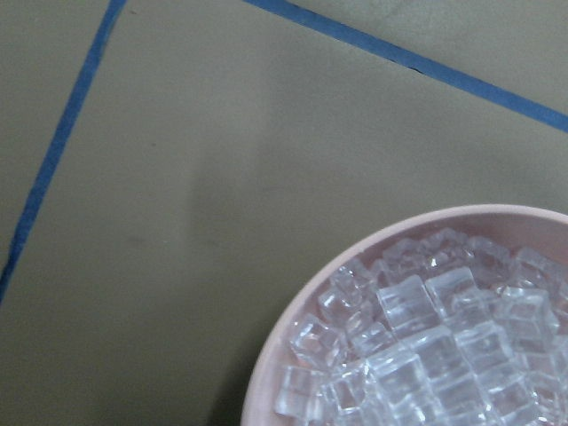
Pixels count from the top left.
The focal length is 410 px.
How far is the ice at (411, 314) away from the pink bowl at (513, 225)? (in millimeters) 64mm
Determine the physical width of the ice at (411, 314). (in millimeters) 23mm
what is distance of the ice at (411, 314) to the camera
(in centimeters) 20.6cm
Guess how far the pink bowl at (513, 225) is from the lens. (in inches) 7.2in
